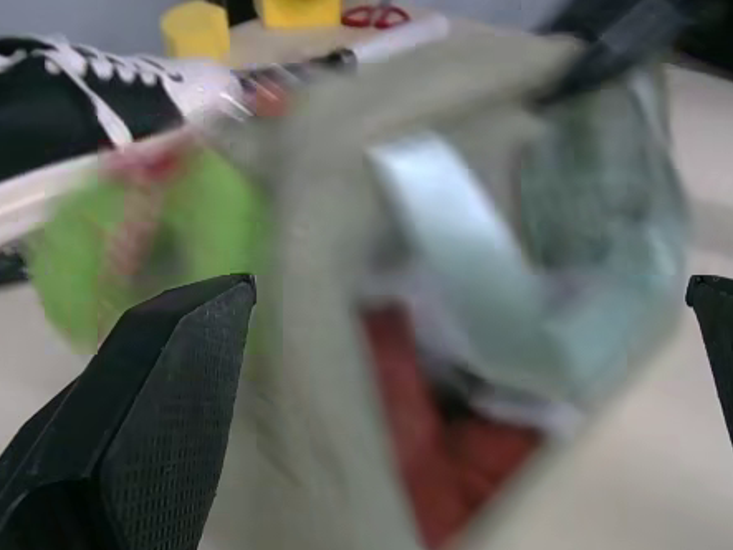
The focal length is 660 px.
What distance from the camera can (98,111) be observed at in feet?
1.434

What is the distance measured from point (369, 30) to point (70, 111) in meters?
0.444

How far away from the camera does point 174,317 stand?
0.259ft

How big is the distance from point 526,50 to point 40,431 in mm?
182

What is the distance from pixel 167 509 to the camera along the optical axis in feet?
0.236

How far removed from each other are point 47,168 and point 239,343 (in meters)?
0.385

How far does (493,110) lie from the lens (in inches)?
7.53

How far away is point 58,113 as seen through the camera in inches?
16.79

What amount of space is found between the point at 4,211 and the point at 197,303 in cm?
39.5

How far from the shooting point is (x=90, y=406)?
0.218 feet

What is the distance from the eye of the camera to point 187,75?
50.2 cm

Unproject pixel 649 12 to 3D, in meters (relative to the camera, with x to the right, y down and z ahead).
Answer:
(0.090, -0.084, 0.199)

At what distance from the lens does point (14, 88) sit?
42.1 cm

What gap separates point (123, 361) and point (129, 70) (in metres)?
0.454

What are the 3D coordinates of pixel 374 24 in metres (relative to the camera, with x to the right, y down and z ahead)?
(0.010, -0.308, 0.793)

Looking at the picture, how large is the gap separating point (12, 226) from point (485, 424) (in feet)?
1.130

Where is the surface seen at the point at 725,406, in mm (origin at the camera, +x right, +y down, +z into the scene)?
(51, 19, 90)

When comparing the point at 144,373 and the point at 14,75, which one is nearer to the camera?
the point at 144,373

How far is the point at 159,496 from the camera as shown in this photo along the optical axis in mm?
70
